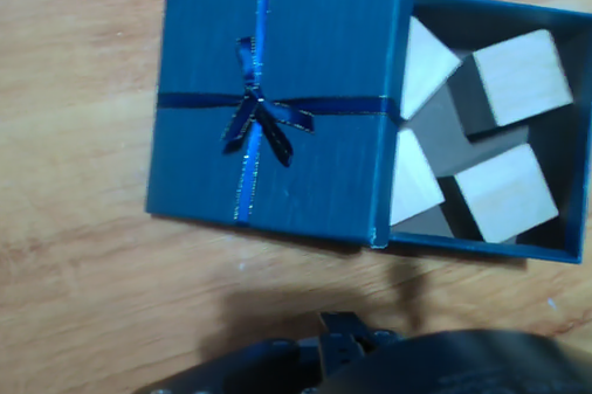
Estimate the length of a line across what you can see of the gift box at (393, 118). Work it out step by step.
Actual span ≈ 26.3 cm
Endpoints: (158, 97), (591, 137)
Span in the image = √((591 - 158)² + (137 - 97)²) = 435 px
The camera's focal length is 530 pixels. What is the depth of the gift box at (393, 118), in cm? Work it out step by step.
Distance = focal length · actual span / span in the image = 530 · 26.3 / 435 = 32.0 cm
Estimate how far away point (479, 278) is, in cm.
38.1
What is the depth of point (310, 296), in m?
0.377
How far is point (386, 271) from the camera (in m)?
0.379
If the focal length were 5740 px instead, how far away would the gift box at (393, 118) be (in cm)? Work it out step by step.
Distance = focal length · actual span / span in the image = 5740 · 26.3 / 435 = 347.0 cm
